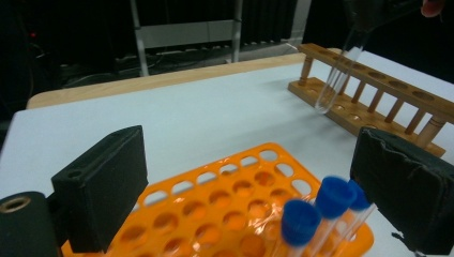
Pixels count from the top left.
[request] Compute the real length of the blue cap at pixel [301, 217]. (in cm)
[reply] 2.0
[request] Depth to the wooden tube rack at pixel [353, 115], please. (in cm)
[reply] 36.3
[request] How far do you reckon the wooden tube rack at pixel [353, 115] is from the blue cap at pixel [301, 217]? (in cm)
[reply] 31.7
